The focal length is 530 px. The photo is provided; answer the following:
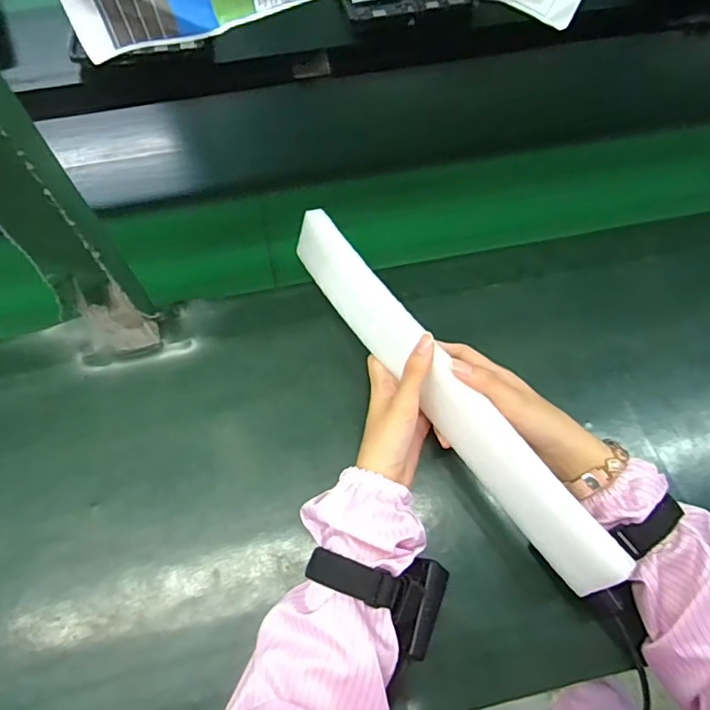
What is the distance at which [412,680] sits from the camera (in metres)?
0.394

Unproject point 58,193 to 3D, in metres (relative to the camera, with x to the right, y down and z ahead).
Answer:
(-0.188, -0.102, 0.337)

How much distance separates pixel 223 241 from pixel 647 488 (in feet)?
1.492

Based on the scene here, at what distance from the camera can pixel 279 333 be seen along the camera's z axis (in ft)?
1.673

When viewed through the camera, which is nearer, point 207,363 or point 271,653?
point 271,653

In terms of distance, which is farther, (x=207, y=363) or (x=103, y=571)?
(x=207, y=363)

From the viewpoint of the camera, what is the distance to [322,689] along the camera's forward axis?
0.344 metres

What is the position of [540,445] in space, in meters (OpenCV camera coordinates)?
(0.146, 0.071, 0.418)

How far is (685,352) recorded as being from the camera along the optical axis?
51.5 cm

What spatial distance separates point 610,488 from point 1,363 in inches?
21.27

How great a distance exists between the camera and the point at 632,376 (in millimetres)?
500

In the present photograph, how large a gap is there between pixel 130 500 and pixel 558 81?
73.6 cm

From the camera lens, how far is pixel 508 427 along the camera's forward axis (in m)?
0.397

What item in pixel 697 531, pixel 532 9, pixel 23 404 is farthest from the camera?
pixel 23 404

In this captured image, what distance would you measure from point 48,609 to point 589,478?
0.444 m

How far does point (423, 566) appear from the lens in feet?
1.329

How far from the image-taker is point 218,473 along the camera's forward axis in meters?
0.463

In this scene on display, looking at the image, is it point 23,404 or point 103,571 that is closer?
point 103,571

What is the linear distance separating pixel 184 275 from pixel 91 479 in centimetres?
21.6

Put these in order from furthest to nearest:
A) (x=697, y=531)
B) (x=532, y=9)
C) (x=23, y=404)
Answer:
(x=23, y=404) > (x=697, y=531) > (x=532, y=9)

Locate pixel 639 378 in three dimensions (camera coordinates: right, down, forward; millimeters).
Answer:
(266, 22, 499)

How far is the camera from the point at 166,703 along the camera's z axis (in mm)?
396

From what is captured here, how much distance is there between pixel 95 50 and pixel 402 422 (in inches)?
11.89
